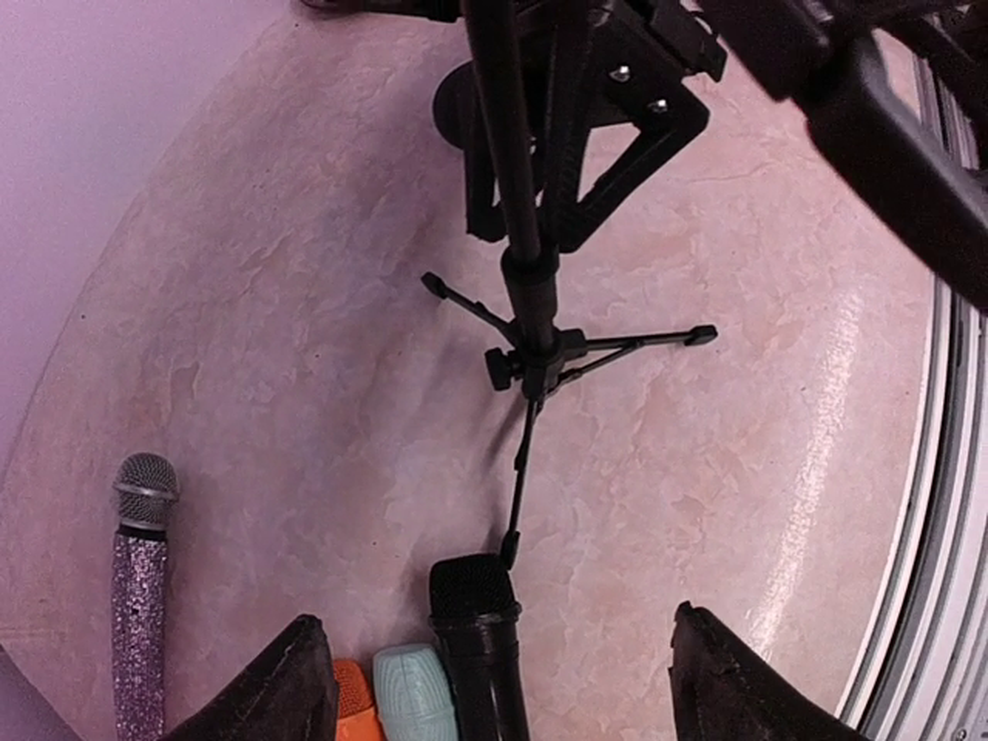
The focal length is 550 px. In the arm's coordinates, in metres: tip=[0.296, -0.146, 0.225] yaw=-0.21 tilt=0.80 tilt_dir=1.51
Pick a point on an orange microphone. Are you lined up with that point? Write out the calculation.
Orange microphone: pixel (351, 721)
Where the gripper would land if lowered straight down: (559, 580)
Offset right in the picture ≈ -0.110 m
Offset up in the picture ≈ -0.079 m
Picture right, in the arm's axes = (cos(yaw), sin(yaw)) = (cos(-0.21), sin(-0.21)) = (0.978, -0.208)
Picture up, in the arm's axes = (-sin(yaw), cos(yaw)) = (0.208, 0.978)
Move = offset right × picture right + offset up × picture up = -0.110 × (0.978, -0.208) + (-0.079) × (0.208, 0.978) = (-0.124, -0.054) m
Target = tip + move = (0.296, -0.146) + (-0.124, -0.054) = (0.172, -0.200) m
Distance to move = √((-0.124)² + (-0.054)²) = 0.135 m
Lined up (within 0.02 m)? 0.135 ≥ 0.02, so no
